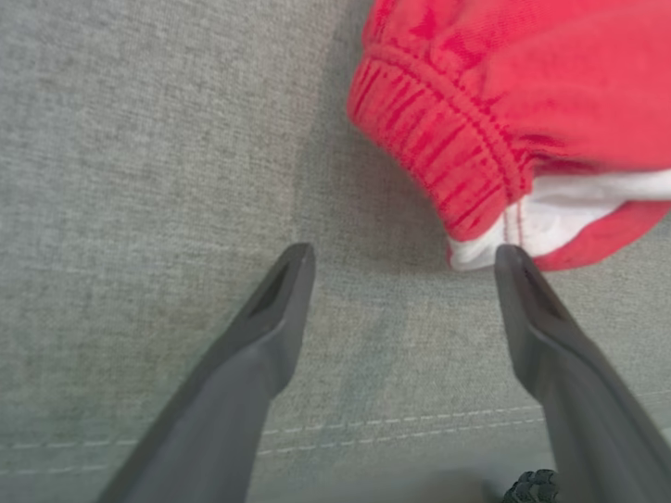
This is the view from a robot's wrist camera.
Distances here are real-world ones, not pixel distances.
The direct distance between pixel (243, 313) and pixel (117, 278) works out to 3.7 centimeters.
The direct distance between pixel (113, 362) and the red waistband seen at (437, 147) works out to 8.4 centimeters.
The direct distance between pixel (468, 141) and pixel (370, 362) works out to 7.4 centimeters.
The direct distance between pixel (129, 310) and pixel (144, 399) works out to 2.1 centimeters.
The distance from the camera to pixel (117, 278) is 10.5 centimeters.
Of the red waistband seen at (437, 147) and pixel (113, 362), the camera is farther from pixel (113, 362).
Looking through the camera, pixel (243, 313) is about 8.6 centimeters away.
